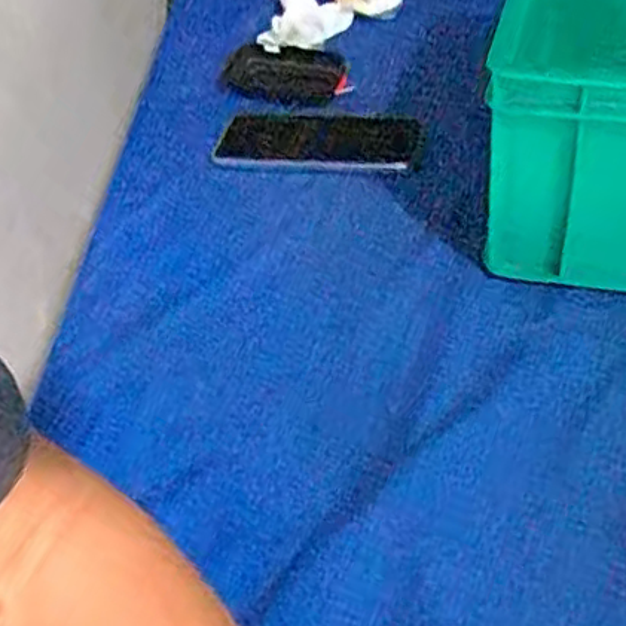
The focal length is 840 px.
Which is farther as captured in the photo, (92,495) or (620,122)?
(620,122)

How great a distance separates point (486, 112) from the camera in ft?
1.598

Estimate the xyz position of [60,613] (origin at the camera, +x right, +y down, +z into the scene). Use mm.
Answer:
(-90, 107, 307)

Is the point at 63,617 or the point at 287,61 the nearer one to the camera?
the point at 63,617

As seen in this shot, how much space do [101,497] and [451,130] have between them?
31.6cm

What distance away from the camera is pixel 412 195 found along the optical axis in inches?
23.18

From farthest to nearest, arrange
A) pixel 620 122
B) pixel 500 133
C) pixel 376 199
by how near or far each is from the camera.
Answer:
pixel 376 199
pixel 500 133
pixel 620 122

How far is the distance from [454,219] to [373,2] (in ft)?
1.298

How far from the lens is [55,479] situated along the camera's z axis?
0.339 m

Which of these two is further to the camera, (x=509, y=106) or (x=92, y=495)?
(x=509, y=106)

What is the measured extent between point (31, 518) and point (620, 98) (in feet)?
1.122

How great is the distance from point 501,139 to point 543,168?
0.033 metres

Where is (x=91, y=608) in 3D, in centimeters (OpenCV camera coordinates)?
(-7.8, 10.4, 30.4)

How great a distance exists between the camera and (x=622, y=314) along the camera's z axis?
51.1 cm

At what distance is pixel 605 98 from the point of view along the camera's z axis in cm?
43.3

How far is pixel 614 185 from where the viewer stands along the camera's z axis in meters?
0.486

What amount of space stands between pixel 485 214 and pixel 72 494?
0.325m

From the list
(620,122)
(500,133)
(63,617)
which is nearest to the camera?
(63,617)

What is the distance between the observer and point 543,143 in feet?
1.588

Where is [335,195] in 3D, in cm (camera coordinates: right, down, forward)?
(1.7, -8.8, 62.5)

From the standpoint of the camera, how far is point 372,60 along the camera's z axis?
75.9 centimetres

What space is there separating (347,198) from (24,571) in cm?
38.0

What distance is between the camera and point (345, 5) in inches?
35.41
